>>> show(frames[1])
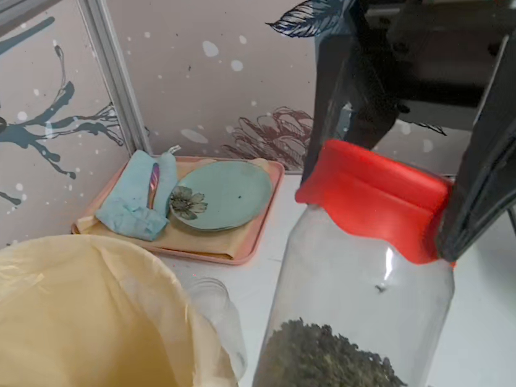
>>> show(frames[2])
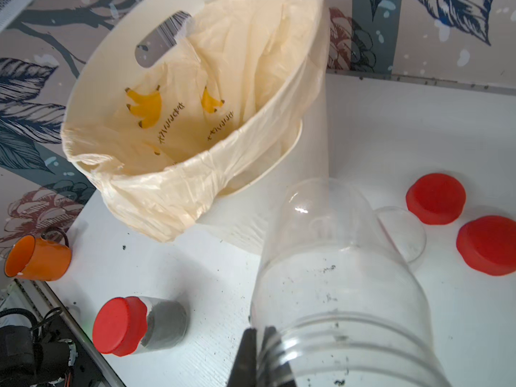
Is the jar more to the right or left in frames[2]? Left
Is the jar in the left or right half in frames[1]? Right
